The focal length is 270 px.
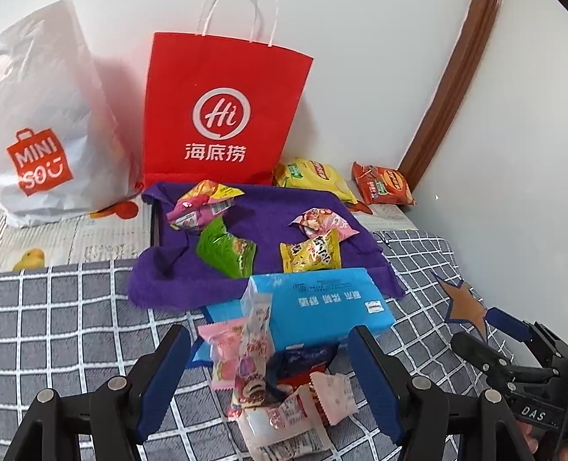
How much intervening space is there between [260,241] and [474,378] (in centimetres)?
41.2

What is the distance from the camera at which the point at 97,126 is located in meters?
0.273

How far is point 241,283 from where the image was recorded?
288mm

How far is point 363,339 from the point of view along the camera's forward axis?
96 mm

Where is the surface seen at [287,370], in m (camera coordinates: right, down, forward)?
(0.005, 0.130, 0.227)

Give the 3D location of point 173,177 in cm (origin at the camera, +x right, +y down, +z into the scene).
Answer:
(-17.5, -8.7, 40.1)

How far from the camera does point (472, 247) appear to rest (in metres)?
0.588

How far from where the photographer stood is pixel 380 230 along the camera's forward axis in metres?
0.545

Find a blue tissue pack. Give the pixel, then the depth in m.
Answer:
(318, 305), 0.263 m

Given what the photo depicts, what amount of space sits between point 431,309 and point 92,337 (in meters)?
0.484

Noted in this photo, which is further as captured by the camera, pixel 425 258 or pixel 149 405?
pixel 425 258

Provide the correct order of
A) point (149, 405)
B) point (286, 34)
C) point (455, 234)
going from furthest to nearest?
point (455, 234)
point (286, 34)
point (149, 405)

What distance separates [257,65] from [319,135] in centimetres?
28.1

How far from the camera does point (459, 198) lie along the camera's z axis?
0.621 m

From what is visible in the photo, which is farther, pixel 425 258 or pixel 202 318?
pixel 425 258

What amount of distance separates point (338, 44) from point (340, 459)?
2.116ft

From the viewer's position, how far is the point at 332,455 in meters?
0.183

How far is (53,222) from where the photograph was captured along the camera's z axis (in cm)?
30.7
